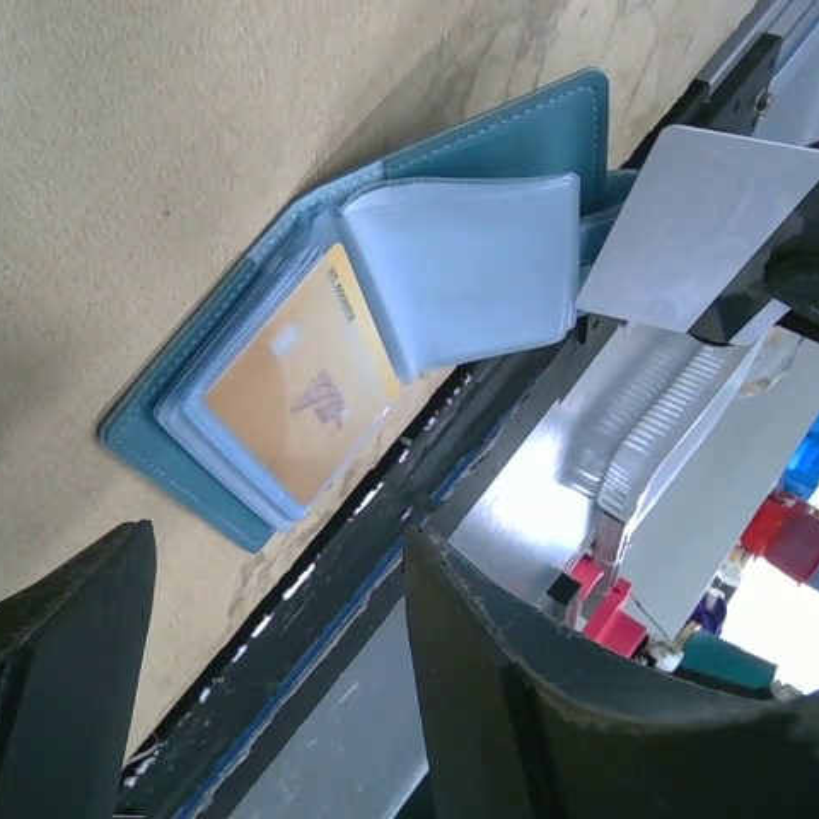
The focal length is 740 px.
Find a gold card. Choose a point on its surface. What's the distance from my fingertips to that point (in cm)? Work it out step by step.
Where the fingertips would meet: pixel (275, 536), depth: about 14.8 cm
Gold card: pixel (301, 396), depth: about 21.1 cm
Forward = object depth - fingertip depth = 21.1 - 14.8 = 6.3 cm
Right of the fingertips: about 0.4 cm
Down from the fingertips: about -3.0 cm
Distance = sqrt(forward^2 + right^2 + down^2) = sqrt(6.3^2 + 0.4^2 + (-3.0)^2) = 7.0 cm
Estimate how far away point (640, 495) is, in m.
0.654
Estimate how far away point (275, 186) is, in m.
0.180
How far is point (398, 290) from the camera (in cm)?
21.6
